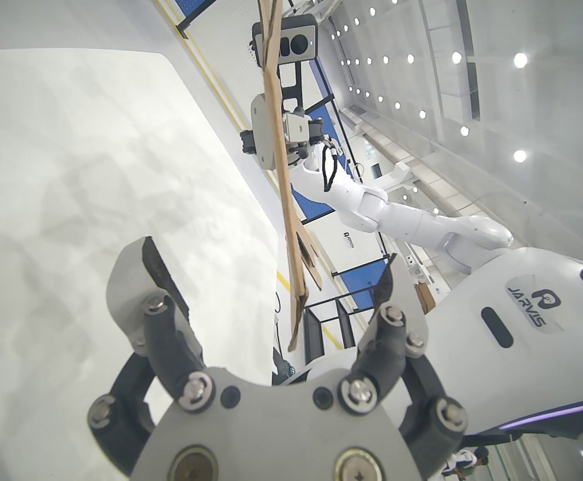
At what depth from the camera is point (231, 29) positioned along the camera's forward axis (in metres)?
2.16

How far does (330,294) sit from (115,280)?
3.67 m

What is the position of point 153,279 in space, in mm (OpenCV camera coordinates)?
(-49, 14, 84)

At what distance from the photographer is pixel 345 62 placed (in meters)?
5.60

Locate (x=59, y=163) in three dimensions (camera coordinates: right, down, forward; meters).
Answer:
(-0.228, -0.084, 0.211)

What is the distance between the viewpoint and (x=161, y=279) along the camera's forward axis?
88mm

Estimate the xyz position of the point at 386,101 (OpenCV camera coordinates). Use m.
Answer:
(2.862, -3.795, 5.617)

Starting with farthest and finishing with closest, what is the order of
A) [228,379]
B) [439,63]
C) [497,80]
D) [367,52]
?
1. [367,52]
2. [439,63]
3. [497,80]
4. [228,379]

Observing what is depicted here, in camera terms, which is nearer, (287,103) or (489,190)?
(287,103)

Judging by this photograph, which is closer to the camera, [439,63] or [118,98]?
[118,98]

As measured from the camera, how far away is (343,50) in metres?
5.48

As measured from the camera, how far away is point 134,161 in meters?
0.31

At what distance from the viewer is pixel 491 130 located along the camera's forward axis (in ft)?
11.01

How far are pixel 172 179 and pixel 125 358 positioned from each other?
279mm

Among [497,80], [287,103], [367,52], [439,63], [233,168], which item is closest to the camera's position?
[287,103]

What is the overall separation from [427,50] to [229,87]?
156.86 inches

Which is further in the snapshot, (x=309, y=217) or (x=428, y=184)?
(x=428, y=184)

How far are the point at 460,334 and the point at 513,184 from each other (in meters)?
4.89

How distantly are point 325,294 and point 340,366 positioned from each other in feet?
9.54

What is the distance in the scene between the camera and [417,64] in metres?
4.11

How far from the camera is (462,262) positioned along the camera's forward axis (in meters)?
0.52

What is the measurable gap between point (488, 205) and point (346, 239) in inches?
114.31

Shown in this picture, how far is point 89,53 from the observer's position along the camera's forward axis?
0.28 meters
